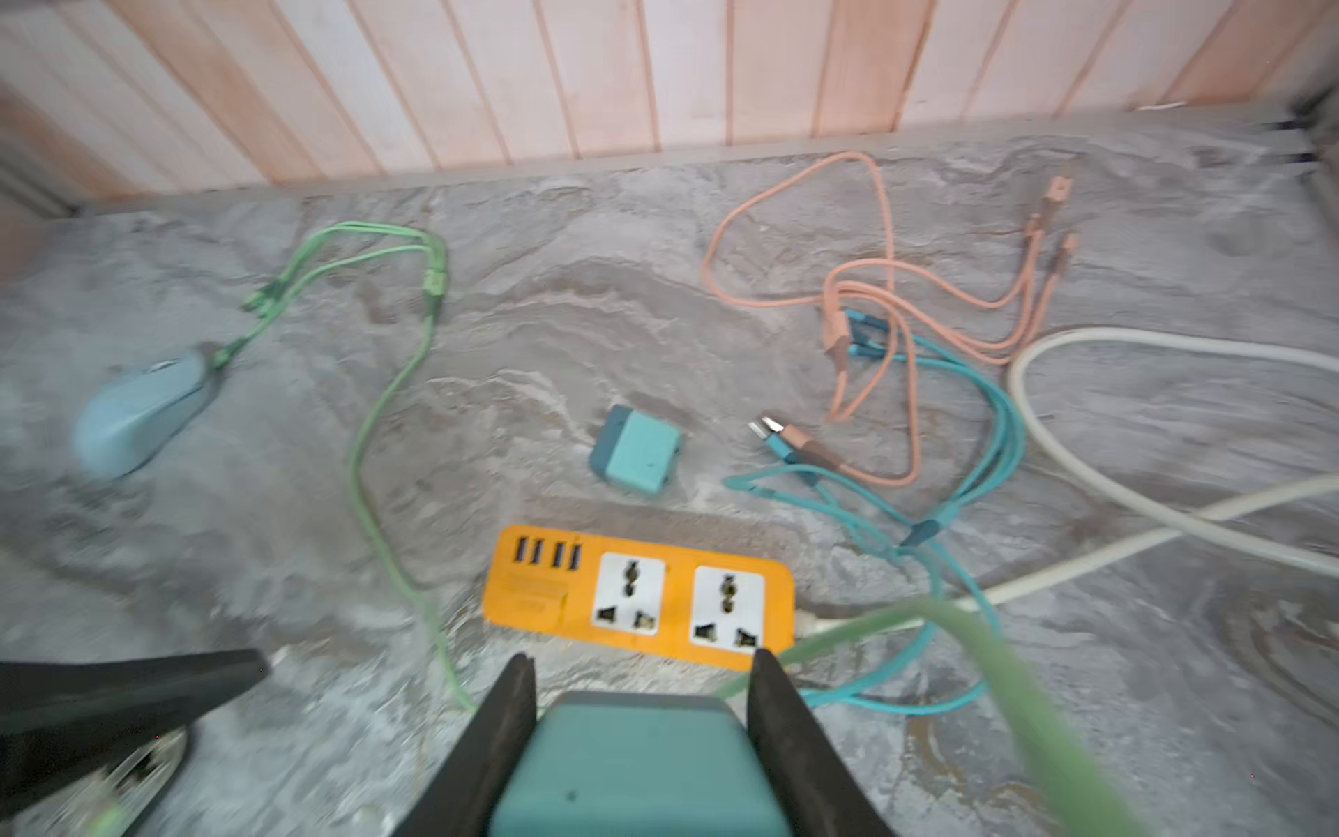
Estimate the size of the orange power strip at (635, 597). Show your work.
Physical size ≈ 16.1 cm
Edges: (488, 576), (793, 621)
Apparent size = √((793 - 488)² + (621 - 576)²) = 308 px
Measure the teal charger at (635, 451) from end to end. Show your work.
Physical size ≈ 4.7 cm
Edges: (599, 435), (671, 467)
Apparent size = √((671 - 599)² + (467 - 435)²) = 79 px
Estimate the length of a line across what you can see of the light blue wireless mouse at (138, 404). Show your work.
Physical size ≈ 6.1 cm
Edges: (116, 381), (170, 437)
Apparent size = √((170 - 116)² + (437 - 381)²) = 78 px
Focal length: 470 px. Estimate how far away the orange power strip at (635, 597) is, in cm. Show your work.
Distance = focal length × physical size / apparent size = 470 × 16.1 / 308 = 24.6 cm
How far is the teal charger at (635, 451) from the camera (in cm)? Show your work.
Distance = focal length × physical size / apparent size = 470 × 4.7 / 79 = 28.0 cm
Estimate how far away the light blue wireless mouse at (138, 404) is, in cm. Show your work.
Distance = focal length × physical size / apparent size = 470 × 6.1 / 78 = 36.8 cm
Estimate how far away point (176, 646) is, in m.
0.305
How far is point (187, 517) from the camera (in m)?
0.344
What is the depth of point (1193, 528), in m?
0.214
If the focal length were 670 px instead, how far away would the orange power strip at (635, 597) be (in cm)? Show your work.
Distance = focal length × physical size / apparent size = 670 × 16.1 / 308 = 35.0 cm
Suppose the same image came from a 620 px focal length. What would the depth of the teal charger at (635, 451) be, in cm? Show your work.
Distance = focal length × physical size / apparent size = 620 × 4.7 / 79 = 36.9 cm
